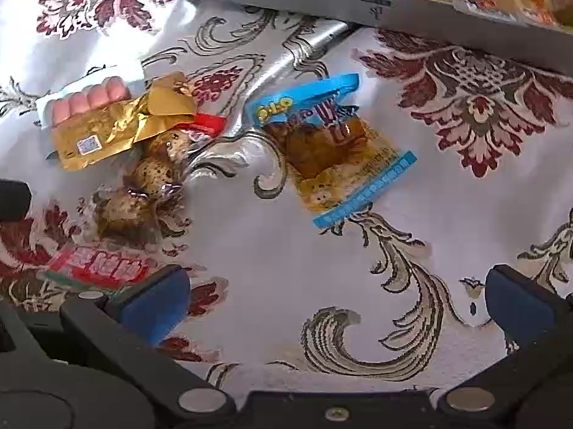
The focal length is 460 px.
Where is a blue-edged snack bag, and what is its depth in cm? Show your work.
Location: (332, 147)
Edges: (302, 85), (370, 200)
Size in the image = √((370 - 302)² + (200 - 85)²) = 134 px
Real size ≈ 8.3 cm
Distance = focal length · real size / size in the image = 460 · 8.3 / 134 = 28.5 cm
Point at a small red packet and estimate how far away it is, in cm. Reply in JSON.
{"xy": [100, 266], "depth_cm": 21.7}
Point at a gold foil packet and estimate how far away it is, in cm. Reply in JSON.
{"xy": [112, 129], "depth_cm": 26.4}
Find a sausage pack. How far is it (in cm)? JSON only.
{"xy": [87, 100], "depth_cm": 29.2}
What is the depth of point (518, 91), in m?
0.289
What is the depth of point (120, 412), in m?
0.048
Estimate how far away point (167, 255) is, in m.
0.232
